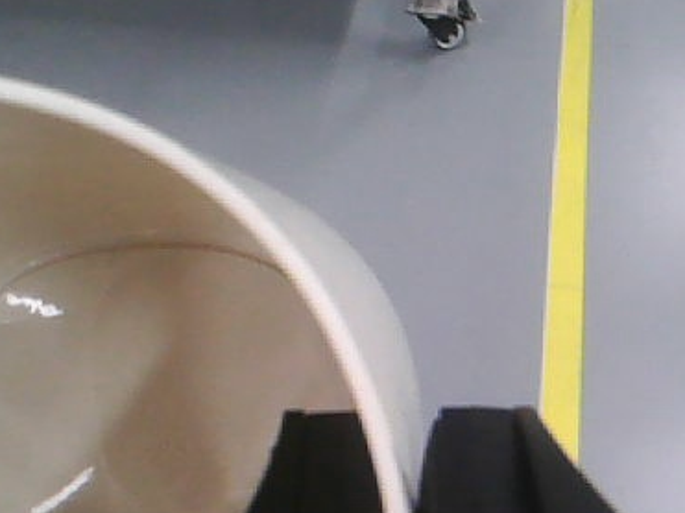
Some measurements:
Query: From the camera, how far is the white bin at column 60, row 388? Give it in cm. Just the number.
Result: 21
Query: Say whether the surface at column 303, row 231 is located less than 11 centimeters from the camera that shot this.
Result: No.
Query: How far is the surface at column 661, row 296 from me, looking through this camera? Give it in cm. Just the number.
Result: 128
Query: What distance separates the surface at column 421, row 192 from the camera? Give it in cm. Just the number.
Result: 144
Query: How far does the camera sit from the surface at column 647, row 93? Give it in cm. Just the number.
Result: 156
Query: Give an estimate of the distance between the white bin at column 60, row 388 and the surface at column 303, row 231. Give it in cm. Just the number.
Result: 9
